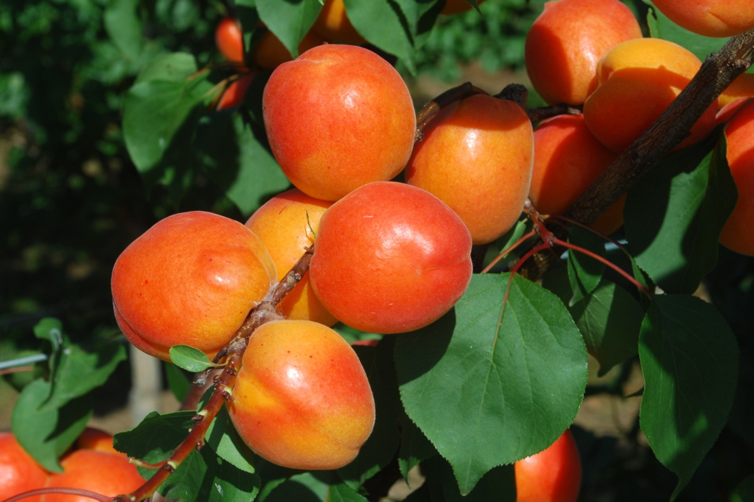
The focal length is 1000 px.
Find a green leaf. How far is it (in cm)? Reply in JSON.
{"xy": [493, 374], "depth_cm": 33.3}
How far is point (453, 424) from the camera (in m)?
0.33
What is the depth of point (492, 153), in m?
0.34
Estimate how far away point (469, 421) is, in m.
0.33
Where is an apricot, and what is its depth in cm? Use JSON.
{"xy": [189, 282], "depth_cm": 30.4}
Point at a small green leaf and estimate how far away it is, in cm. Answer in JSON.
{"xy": [190, 359], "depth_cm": 29.5}
